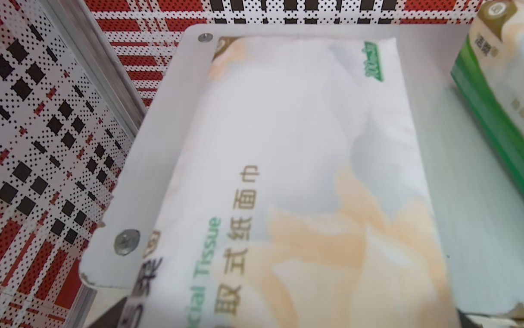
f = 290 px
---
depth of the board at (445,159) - 15.5 centimetres
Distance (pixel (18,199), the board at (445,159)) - 50.7 centimetres
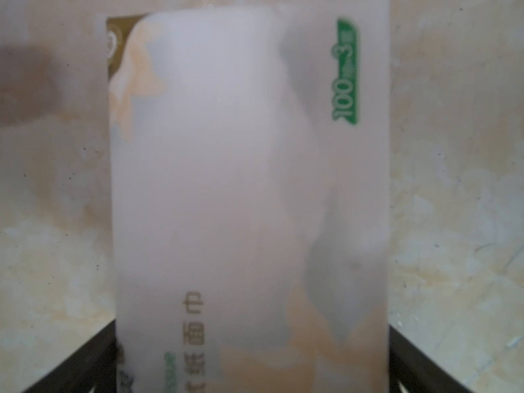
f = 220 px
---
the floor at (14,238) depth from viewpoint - 12.2 centimetres
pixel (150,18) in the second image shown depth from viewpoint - 6.7 centimetres
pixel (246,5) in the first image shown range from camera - 42.2 centimetres
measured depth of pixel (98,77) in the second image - 11.9 centimetres
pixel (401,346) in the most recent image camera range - 7.2 centimetres
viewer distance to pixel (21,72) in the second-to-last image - 40.5 centimetres
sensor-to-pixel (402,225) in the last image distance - 11.8 centimetres
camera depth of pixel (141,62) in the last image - 6.7 centimetres
